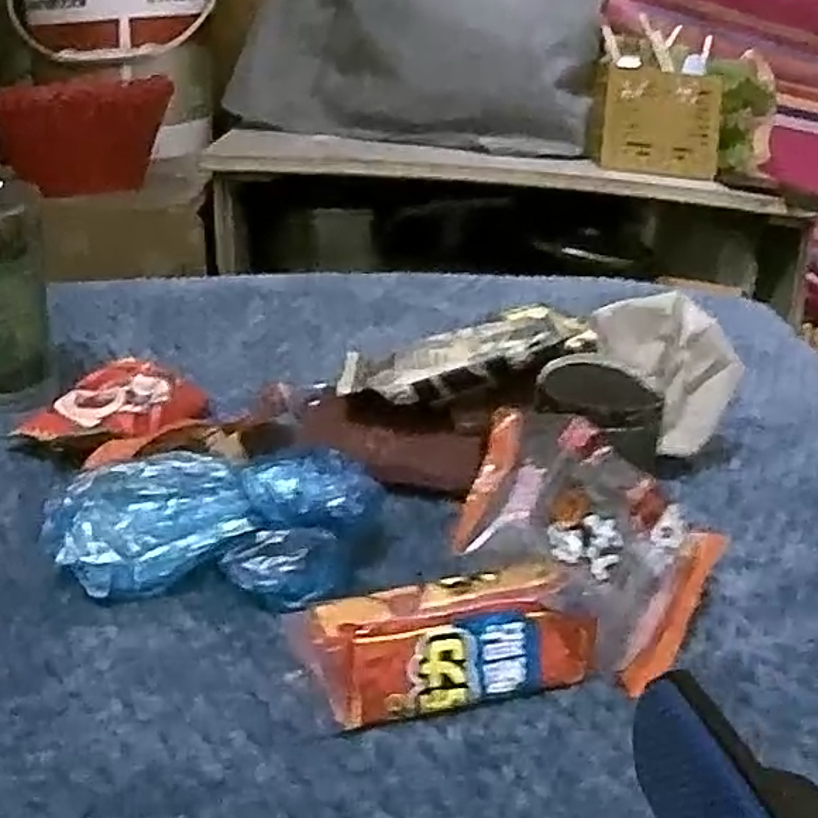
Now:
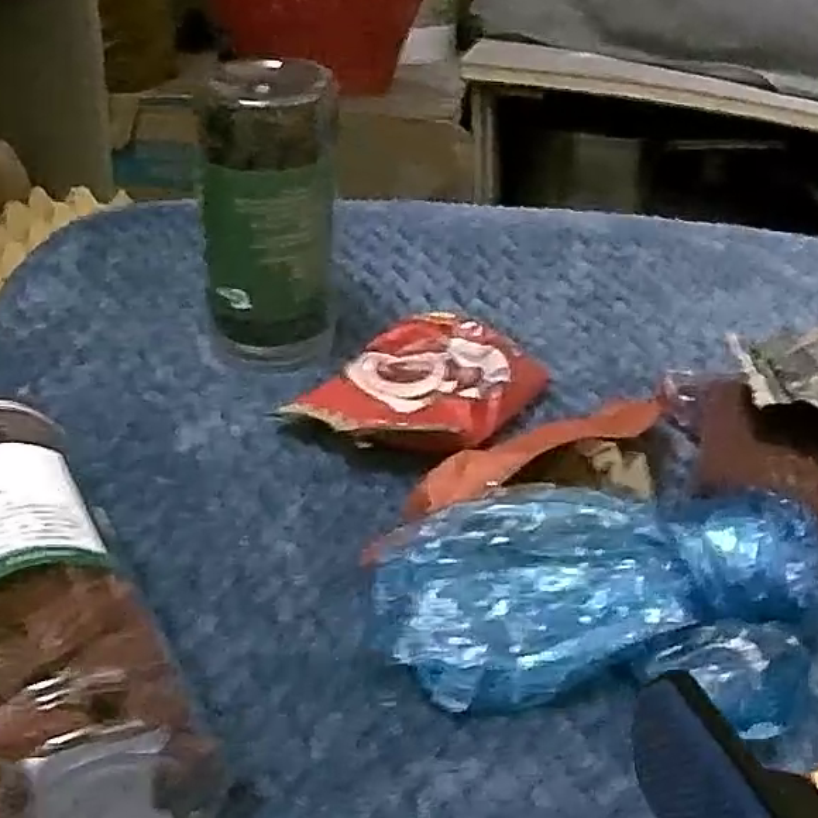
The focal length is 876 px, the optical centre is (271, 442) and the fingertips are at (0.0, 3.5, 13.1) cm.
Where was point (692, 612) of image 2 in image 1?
[253, 522]
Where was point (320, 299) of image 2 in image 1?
[42, 356]
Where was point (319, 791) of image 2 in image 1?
[11, 649]
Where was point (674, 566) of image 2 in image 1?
[238, 493]
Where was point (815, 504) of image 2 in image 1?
[380, 458]
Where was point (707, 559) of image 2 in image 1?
[261, 487]
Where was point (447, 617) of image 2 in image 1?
[88, 535]
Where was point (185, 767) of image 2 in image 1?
out of view
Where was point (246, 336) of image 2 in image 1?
out of view
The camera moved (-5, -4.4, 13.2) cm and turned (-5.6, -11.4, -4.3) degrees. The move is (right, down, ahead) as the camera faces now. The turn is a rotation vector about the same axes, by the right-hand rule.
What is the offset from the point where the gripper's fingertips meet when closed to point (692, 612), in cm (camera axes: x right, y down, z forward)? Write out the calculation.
Match in image 1: (253, 522)
Lens distortion: too large to triangulate
Depth ≈ 20.6 cm
Right of the camera ≈ 11.0 cm
Down from the camera ≈ 4.4 cm
Offset = (right, down, depth) - fingertips = (11.0, 4.4, 20.6) - (0.0, 3.5, 13.1) = (11.0, 0.9, 7.5) cm
Between the fingers? no
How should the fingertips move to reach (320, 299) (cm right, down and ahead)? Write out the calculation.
Match in image 1: (42, 356)
Lens distortion: too large to triangulate
Depth ≈ 37.5 cm
Right of the camera = (x - centre x) · depth / focal length = (320 - 271) · 37.5 / 876 = 2.1 cm
Down from the camera = (y - centre y) · depth / focal length = (299 - 442) · 37.5 / 876 = -6.1 cm
Offset = (right, down, depth) - fingertips = (2.1, -6.1, 37.5) - (0.0, 3.5, 13.1) = (2.1, -9.6, 24.4) cm
Between the fingers? no
